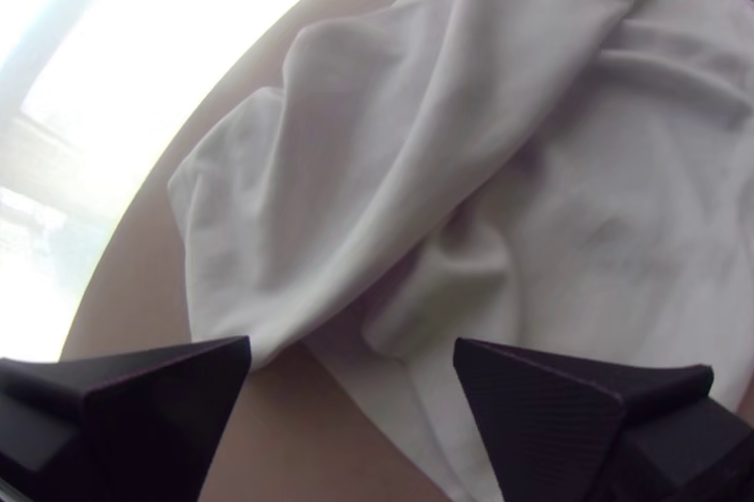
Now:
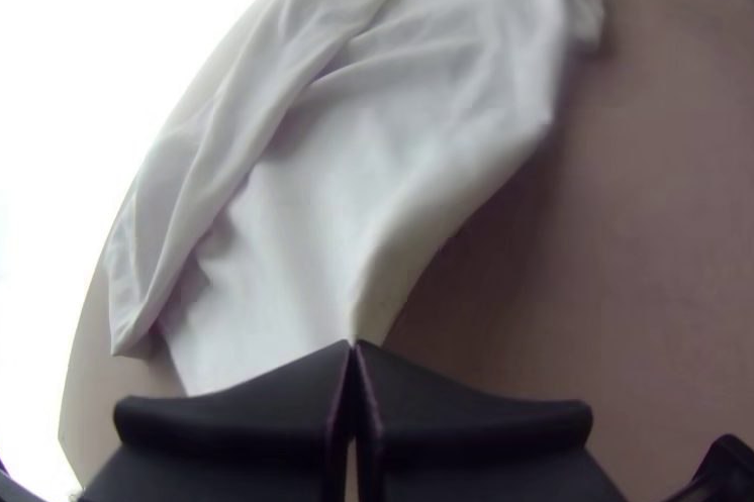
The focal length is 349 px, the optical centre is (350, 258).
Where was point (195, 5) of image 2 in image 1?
out of view
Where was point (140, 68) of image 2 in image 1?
out of view
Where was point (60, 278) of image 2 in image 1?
[80, 187]
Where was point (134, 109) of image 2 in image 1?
out of view
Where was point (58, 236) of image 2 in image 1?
[88, 132]
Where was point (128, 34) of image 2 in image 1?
out of view
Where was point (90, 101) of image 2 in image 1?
out of view
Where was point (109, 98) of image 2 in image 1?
out of view
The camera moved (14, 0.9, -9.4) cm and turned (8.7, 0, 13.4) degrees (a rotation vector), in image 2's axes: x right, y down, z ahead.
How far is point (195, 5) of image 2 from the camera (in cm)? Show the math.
In image 1: out of view, so can't triangulate
Depth by eye: about 45.6 cm
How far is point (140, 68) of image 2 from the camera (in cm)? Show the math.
In image 1: out of view, so can't triangulate
Depth by eye: about 43.7 cm
